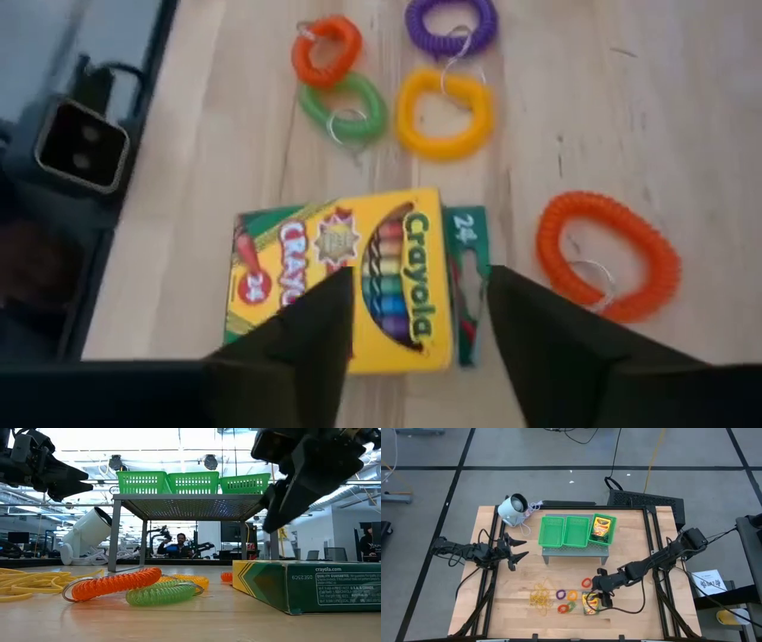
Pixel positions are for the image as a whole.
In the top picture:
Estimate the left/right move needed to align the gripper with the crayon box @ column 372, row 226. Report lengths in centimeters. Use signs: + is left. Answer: +1.5
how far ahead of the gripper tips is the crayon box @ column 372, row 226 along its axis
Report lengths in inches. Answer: 2.4
